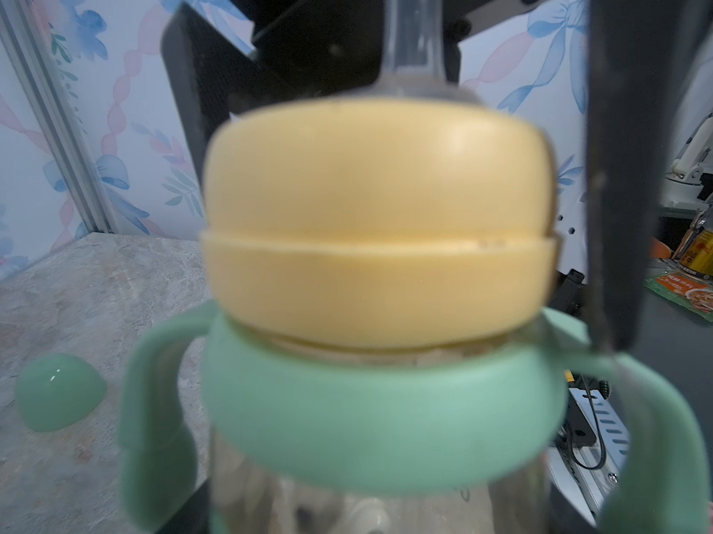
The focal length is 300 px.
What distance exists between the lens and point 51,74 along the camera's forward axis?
53.0 centimetres

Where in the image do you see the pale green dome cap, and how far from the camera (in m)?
(61,393), 0.297 m

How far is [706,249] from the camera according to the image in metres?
0.575

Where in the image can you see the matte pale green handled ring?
[383,416]

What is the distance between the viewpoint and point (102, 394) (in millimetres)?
326

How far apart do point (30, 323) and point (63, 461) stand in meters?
0.227

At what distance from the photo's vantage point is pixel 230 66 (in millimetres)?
91

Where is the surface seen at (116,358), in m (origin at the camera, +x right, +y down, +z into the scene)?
(-0.278, 0.100, 0.371)

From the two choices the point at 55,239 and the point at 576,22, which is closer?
the point at 576,22

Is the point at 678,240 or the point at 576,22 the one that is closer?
the point at 576,22

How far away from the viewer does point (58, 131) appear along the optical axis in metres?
0.559

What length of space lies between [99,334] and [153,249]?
8.10 inches

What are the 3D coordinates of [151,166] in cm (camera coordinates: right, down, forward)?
(-38.8, -18.0, 60.8)

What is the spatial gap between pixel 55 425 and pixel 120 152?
1.576 feet

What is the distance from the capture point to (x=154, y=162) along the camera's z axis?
60.4cm

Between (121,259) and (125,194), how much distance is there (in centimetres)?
17.4

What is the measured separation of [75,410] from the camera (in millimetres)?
306

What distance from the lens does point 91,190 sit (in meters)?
0.621
